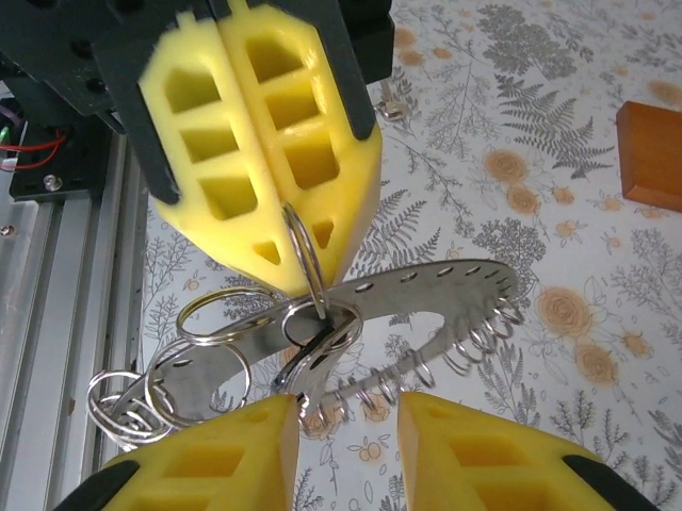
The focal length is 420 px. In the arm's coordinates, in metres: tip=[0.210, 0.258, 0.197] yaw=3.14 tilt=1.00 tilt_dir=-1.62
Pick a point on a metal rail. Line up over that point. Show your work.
Metal rail: pixel (64, 277)
Going straight down, the gripper lands at: (325, 476)
Error right in the image ≈ -0.196 m
Error up in the image ≈ 0.134 m
Image right, in the arm's axes = (cos(yaw), sin(yaw)) = (cos(3.14), sin(3.14)) = (-1.000, 0.002)
Image up, in the arm's axes = (-sin(yaw), cos(yaw)) = (-0.002, -1.000)
Move = error right · image right + error up · image up = -0.196 · (-1.000, 0.002) + 0.134 · (-0.002, -1.000) = (0.196, -0.134) m
Goal = tip + move = (0.210, 0.258) + (0.196, -0.134) = (0.406, 0.124) m
Length of the move = √(0.196² + (-0.134)²) = 0.237 m
Lined up already (within 0.02 m)? 0.237 ≥ 0.02, so no
